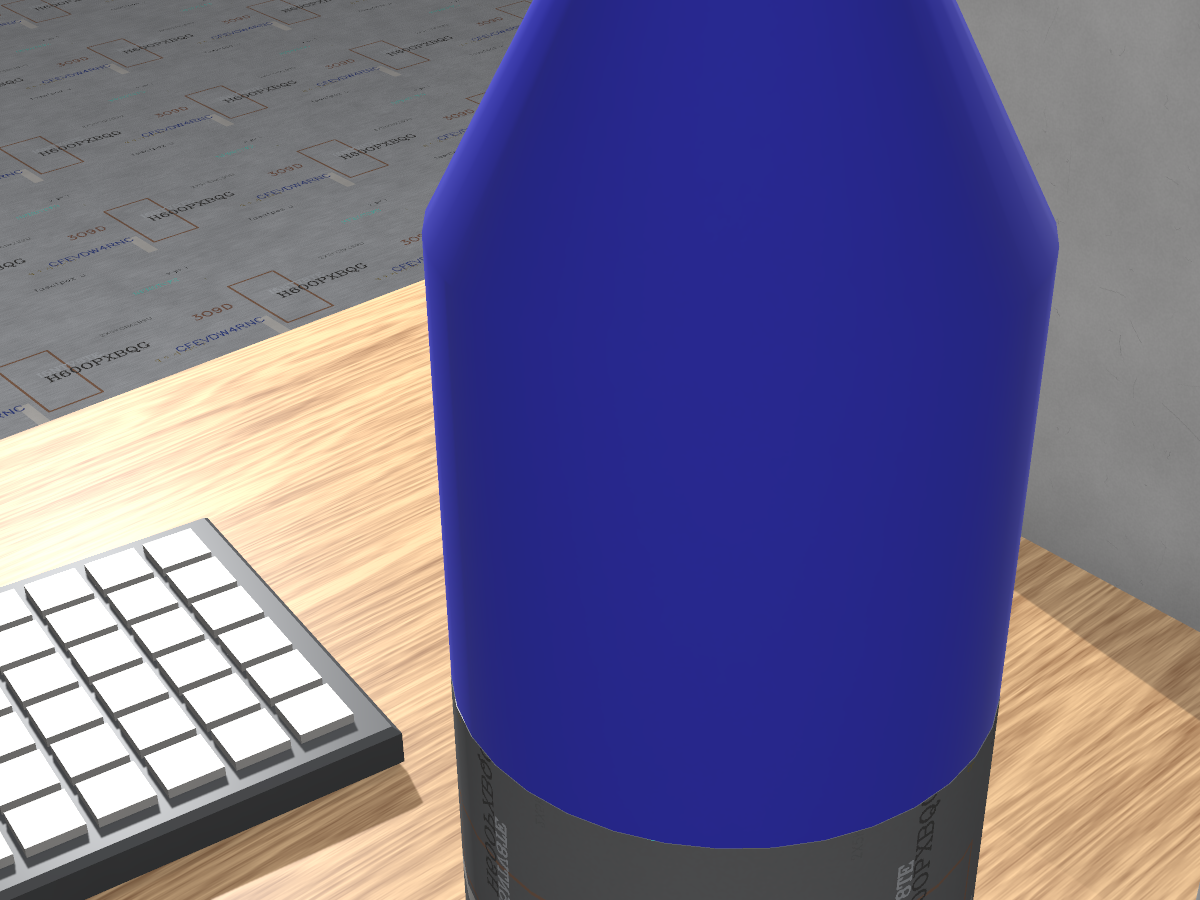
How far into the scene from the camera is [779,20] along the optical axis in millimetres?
215

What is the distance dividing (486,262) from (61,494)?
1.417 feet

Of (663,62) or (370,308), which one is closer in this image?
(663,62)

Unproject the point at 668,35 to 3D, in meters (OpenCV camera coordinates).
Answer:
(0.008, -0.049, 0.217)

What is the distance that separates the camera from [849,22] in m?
0.217

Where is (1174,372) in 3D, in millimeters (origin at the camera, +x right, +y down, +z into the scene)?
(166, -22, 528)

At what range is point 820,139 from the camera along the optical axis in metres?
0.217

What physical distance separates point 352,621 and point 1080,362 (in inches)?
9.30

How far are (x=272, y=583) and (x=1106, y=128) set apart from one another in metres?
0.289

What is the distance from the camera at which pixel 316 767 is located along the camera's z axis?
0.487 meters

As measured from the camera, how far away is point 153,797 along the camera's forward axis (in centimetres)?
47.2

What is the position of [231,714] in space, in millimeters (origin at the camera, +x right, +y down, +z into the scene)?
(-101, 72, 500)

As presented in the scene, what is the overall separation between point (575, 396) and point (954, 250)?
0.050 m

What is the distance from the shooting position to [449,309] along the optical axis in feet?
0.789

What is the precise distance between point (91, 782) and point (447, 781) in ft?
0.309

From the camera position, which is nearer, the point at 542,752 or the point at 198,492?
the point at 542,752

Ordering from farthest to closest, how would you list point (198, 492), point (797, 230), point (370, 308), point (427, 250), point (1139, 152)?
point (370, 308)
point (198, 492)
point (1139, 152)
point (427, 250)
point (797, 230)

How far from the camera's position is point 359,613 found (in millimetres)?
567

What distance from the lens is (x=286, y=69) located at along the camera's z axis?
3.522 metres

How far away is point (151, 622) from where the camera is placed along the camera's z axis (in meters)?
0.536

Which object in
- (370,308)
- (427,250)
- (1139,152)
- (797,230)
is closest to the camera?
(797,230)

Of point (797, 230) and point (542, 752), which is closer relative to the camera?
point (797, 230)

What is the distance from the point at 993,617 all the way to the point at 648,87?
9.4cm
